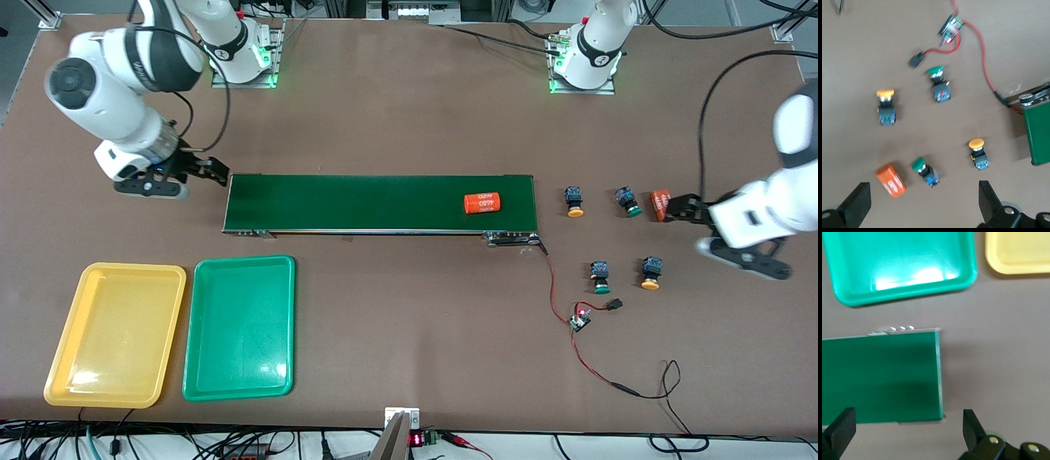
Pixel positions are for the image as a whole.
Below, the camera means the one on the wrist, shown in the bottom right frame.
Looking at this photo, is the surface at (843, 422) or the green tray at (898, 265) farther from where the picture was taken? the green tray at (898, 265)
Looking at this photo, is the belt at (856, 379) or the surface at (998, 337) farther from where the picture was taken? the surface at (998, 337)
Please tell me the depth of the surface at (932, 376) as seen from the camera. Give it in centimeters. 29.9 cm
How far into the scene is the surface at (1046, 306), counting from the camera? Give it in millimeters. 355 mm
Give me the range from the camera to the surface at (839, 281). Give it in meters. 0.315 m
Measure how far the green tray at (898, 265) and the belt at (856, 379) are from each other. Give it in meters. 0.216 m
